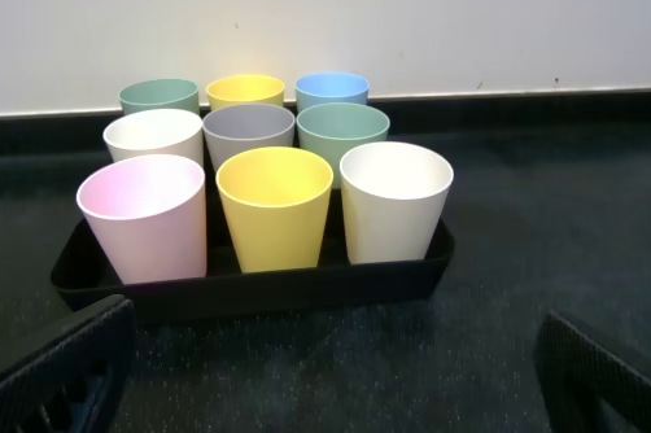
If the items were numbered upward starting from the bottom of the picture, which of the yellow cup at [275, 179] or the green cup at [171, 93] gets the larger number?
the green cup
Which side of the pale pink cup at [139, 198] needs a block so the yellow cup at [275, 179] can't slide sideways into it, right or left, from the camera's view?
right
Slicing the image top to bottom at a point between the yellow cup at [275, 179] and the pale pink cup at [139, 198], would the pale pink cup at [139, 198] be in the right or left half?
left
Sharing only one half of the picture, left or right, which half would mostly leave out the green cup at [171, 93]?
right
